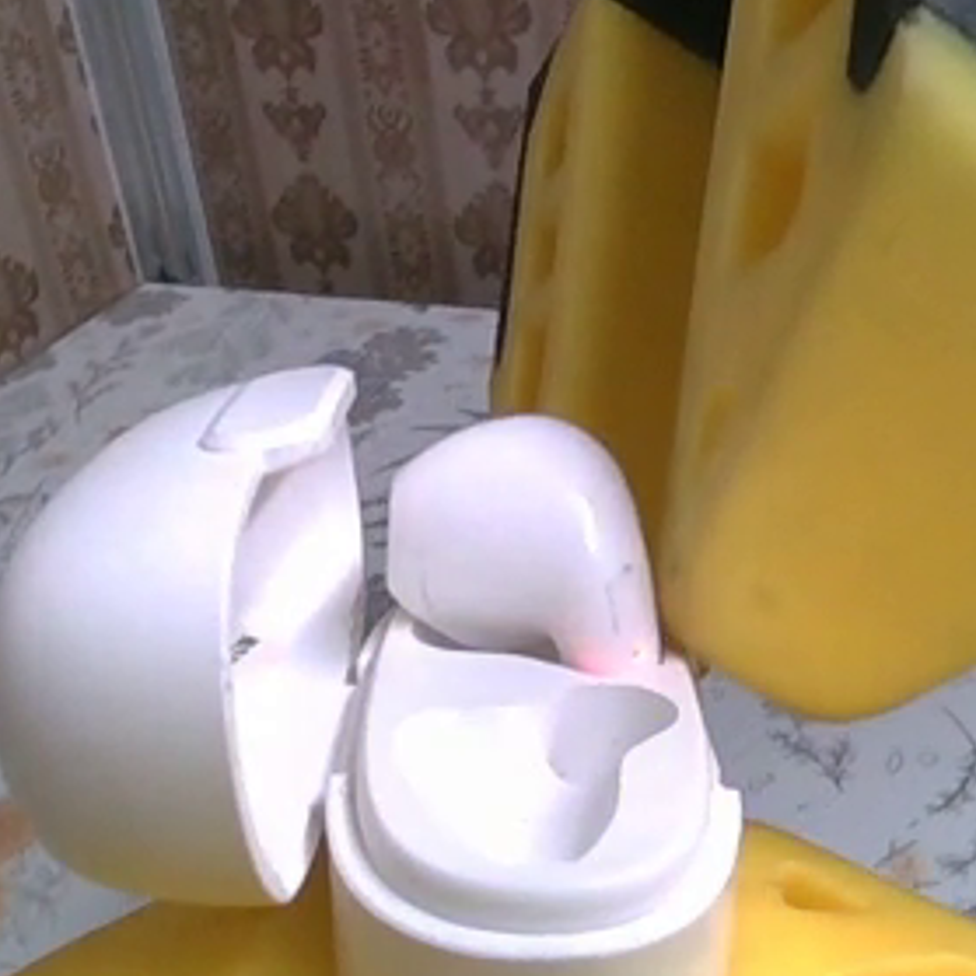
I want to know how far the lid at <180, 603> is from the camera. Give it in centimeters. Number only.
6.0
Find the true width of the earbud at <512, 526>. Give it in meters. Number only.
0.016
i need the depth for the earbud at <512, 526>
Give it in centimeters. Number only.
8.2
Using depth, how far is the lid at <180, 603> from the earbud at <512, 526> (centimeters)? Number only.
2.7
